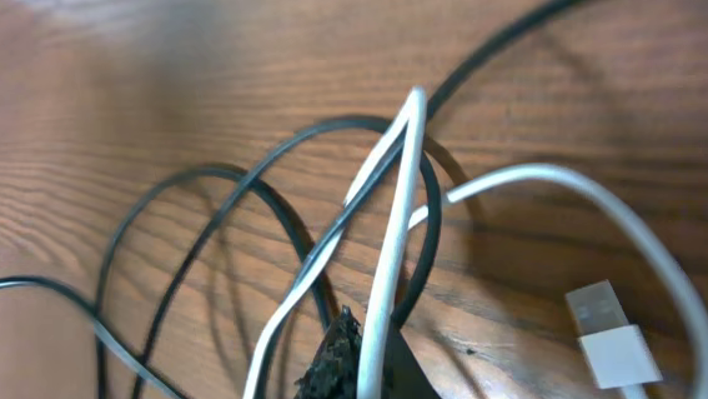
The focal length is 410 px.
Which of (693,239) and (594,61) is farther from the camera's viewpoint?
(594,61)

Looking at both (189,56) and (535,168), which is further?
(189,56)

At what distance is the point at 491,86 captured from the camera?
144mm

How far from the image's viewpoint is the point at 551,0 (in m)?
0.138

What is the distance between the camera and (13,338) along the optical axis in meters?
0.327

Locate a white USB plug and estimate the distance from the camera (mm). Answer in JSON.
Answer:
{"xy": [609, 337], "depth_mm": 111}

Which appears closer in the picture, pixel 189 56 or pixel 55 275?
pixel 189 56

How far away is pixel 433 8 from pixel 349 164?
0.071 meters

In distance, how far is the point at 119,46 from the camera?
311mm

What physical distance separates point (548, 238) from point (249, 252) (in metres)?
0.132

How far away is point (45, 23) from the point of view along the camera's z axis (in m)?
0.413

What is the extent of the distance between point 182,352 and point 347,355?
0.556 feet

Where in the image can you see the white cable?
(398, 218)

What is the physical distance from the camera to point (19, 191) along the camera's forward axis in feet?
1.228

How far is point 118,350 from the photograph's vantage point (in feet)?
0.795

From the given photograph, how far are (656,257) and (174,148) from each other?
0.240m

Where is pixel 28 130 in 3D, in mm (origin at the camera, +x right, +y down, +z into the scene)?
(-319, -67, 389)

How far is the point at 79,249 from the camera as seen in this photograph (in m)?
0.291

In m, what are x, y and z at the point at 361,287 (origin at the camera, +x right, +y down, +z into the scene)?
(0.003, 0.034, 0.159)
